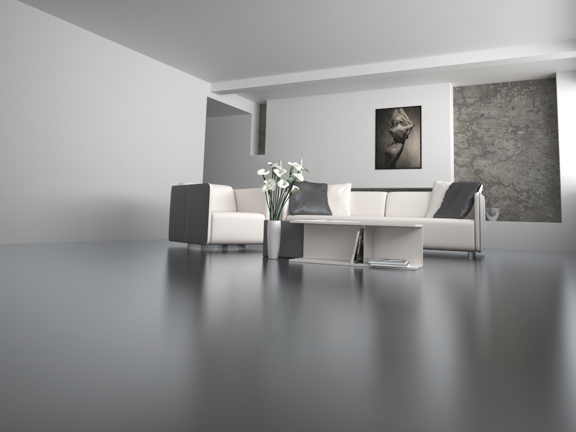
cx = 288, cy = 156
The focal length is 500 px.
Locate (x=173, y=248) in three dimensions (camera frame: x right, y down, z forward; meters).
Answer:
(-1.14, 0.92, 4.93)

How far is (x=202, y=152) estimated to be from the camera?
787 centimetres

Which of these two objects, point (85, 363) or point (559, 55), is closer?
point (85, 363)

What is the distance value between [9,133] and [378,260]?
12.8 ft

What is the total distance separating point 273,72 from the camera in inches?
292

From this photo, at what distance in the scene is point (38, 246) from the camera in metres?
4.76

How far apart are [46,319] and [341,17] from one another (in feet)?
14.8

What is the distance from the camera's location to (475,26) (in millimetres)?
5480

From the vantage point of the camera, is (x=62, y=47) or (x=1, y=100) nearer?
(x=1, y=100)

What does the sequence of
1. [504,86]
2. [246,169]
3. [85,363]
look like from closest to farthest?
1. [85,363]
2. [504,86]
3. [246,169]

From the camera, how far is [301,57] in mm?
6676

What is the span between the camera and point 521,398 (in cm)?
94

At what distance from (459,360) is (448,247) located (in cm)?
413

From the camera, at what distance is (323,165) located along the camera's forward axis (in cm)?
847

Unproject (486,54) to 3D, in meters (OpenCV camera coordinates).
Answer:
(2.48, -1.27, 6.19)

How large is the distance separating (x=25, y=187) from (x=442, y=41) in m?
4.97

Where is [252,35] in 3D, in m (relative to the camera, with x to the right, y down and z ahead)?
(-0.42, -1.45, 5.95)

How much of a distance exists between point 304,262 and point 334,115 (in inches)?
197

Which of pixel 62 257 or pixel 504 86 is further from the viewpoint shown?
pixel 504 86

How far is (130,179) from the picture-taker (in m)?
6.47

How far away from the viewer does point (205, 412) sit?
0.83 m

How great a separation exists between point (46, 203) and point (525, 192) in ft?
20.9

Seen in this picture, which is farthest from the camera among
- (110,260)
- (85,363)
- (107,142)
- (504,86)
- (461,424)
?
(504,86)
